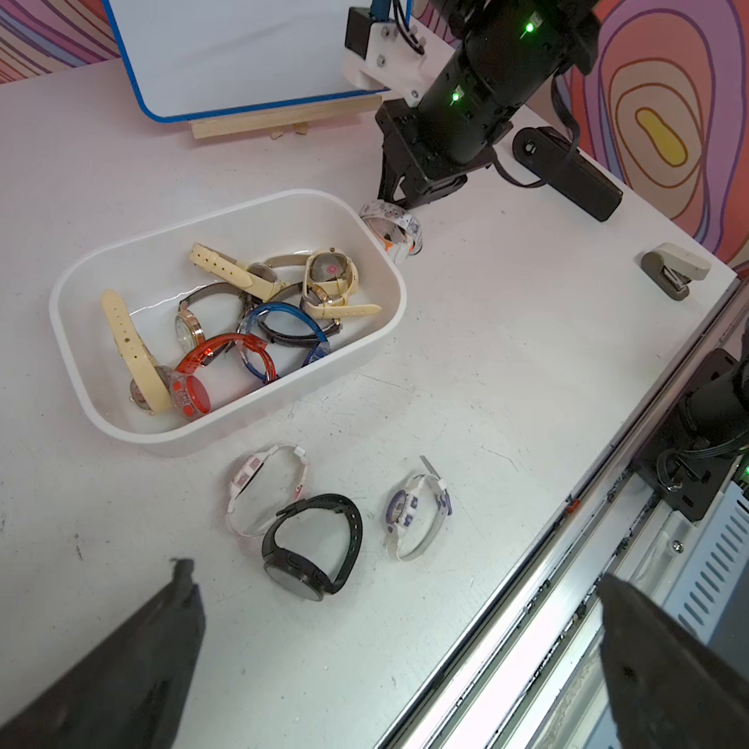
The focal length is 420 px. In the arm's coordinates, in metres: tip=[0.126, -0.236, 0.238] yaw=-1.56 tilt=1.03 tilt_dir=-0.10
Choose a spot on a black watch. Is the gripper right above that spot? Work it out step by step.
Black watch: at (296, 571)
Spot straight below the gripper: (330, 629)
Error right in the image ≈ -0.027 m
Error up in the image ≈ 0.028 m
Image right, in the arm's axes = (cos(yaw), sin(yaw)) = (cos(-1.56), sin(-1.56)) = (0.011, -1.000)
Image up, in the arm's axes = (-sin(yaw), cos(yaw)) = (1.000, 0.011)
Move = error right · image right + error up · image up = -0.027 · (0.011, -1.000) + 0.028 · (1.000, 0.011) = (0.028, 0.027) m
New position = tip + move = (0.126, -0.236) + (0.028, 0.027) = (0.154, -0.209) m
Distance to move = √(0.028² + 0.027²) = 0.039 m
Lined up (within 0.02 m)? 0.039 ≥ 0.02, so no
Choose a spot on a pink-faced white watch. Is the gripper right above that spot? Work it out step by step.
Pink-faced white watch: at (248, 480)
Spot straight below the gripper: (330, 629)
Error right in the image ≈ -0.065 m
Error up in the image ≈ 0.083 m
Image right, in the arm's axes = (cos(yaw), sin(yaw)) = (cos(-1.56), sin(-1.56)) = (0.011, -1.000)
Image up, in the arm's axes = (-sin(yaw), cos(yaw)) = (1.000, 0.011)
Move = error right · image right + error up · image up = -0.065 · (0.011, -1.000) + 0.083 · (1.000, 0.011) = (0.082, 0.066) m
New position = tip + move = (0.126, -0.236) + (0.082, 0.066) = (0.208, -0.170) m
Distance to move = √(0.082² + 0.066²) = 0.105 m
Lined up (within 0.02 m)? 0.105 ≥ 0.02, so no
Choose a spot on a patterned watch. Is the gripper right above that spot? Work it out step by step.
Patterned watch: at (393, 226)
Spot straight below the gripper: (330, 629)
Error right in the image ≈ 0.031 m
Error up in the image ≈ 0.307 m
Image right, in the arm's axes = (cos(yaw), sin(yaw)) = (cos(-1.56), sin(-1.56)) = (0.011, -1.000)
Image up, in the arm's axes = (-sin(yaw), cos(yaw)) = (1.000, 0.011)
Move = error right · image right + error up · image up = 0.031 · (0.011, -1.000) + 0.307 · (1.000, 0.011) = (0.307, -0.028) m
New position = tip + move = (0.126, -0.236) + (0.307, -0.028) = (0.433, -0.264) m
Distance to move = √(0.307² + (-0.028)²) = 0.308 m
Lined up (within 0.02 m)? 0.308 ≥ 0.02, so no
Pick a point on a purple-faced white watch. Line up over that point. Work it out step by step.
Purple-faced white watch: at (404, 515)
Spot straight below the gripper: (330, 629)
Error right in the image ≈ 0.046 m
Error up in the image ≈ 0.066 m
Image right, in the arm's axes = (cos(yaw), sin(yaw)) = (cos(-1.56), sin(-1.56)) = (0.011, -1.000)
Image up, in the arm's axes = (-sin(yaw), cos(yaw)) = (1.000, 0.011)
Move = error right · image right + error up · image up = 0.046 · (0.011, -1.000) + 0.066 · (1.000, 0.011) = (0.067, -0.045) m
New position = tip + move = (0.126, -0.236) + (0.067, -0.045) = (0.193, -0.281) m
Distance to move = √(0.067² + (-0.045)²) = 0.081 m
Already lined up (within 0.02 m)? 0.081 ≥ 0.02, so no
